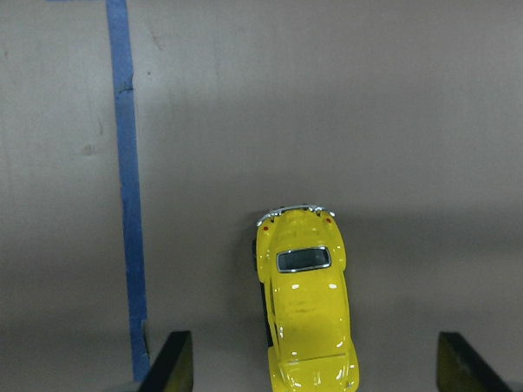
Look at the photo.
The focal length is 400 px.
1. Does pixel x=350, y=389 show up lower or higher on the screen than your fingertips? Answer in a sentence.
In the photo, pixel x=350, y=389 appears lower than the fingertips.
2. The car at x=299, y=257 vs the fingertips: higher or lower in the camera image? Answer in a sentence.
In the camera image, the car at x=299, y=257 appears higher than the fingertips.
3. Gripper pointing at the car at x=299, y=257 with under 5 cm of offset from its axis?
yes
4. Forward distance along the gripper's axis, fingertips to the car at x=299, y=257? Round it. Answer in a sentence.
Moving straight along its axis, the tool tip reaches the level of the car at x=299, y=257 after 4 cm.
